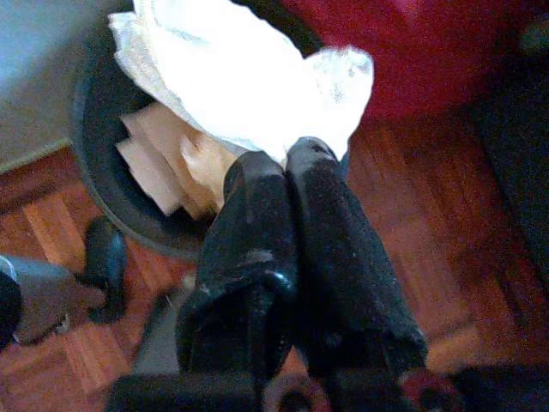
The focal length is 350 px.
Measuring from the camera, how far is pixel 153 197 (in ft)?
1.354

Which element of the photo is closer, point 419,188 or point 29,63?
point 29,63

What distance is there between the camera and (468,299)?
0.663 meters

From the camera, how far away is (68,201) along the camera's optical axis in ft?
2.050

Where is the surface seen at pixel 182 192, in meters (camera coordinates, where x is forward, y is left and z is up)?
(0.443, 0.114, 0.012)

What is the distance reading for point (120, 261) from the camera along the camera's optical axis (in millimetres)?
621

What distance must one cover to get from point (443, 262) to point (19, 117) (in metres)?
0.728

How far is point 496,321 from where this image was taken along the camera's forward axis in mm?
666

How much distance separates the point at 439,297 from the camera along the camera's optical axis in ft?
2.172

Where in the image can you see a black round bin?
(92, 164)

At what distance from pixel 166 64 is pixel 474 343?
0.789m

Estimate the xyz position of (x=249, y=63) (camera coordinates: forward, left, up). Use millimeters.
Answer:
(93, 6, 37)

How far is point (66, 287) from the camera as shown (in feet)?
1.412

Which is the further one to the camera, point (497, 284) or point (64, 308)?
point (497, 284)

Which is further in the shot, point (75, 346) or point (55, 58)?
point (75, 346)

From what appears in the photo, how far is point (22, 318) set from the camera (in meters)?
0.337

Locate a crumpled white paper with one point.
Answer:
[249, 77]

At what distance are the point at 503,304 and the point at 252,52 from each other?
2.525ft

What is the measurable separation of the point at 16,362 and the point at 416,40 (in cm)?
83.2
